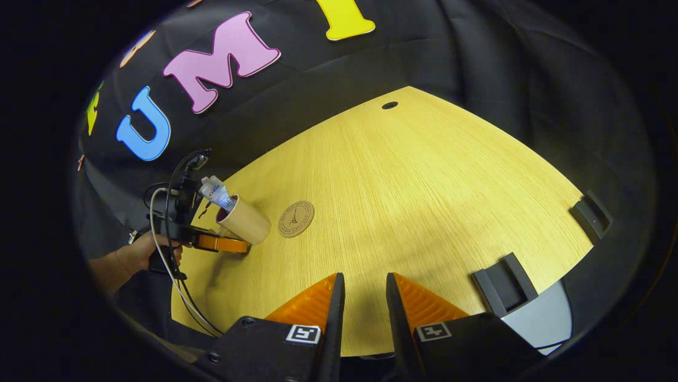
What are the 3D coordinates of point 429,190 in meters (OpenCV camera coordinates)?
(0.140, -0.001, 0.282)

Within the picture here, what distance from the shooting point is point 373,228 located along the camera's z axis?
0.931 ft

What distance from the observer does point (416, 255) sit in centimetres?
22.2

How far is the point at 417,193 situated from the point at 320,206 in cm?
18.3

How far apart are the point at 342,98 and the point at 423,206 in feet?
1.816

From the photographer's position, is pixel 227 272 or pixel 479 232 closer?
pixel 479 232

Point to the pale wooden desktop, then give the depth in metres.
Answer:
(428, 174), 0.305 metres

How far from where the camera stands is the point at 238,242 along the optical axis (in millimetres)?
358

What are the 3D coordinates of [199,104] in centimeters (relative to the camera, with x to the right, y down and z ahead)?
(-49.7, -33.6, 49.2)

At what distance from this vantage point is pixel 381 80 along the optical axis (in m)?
0.590

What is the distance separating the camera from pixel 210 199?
0.316m

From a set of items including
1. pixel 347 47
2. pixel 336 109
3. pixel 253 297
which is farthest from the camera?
pixel 336 109

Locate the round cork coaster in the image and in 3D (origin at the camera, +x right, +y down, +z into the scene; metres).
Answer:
(296, 217), at (-0.087, 0.060, 0.386)

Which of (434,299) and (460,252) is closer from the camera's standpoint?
(434,299)

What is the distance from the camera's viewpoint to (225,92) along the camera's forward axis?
49.8 cm

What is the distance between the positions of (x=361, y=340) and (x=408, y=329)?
0.527 ft

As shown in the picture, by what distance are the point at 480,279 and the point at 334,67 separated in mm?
703

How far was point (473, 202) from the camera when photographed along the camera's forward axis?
0.749 feet

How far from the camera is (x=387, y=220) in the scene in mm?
283
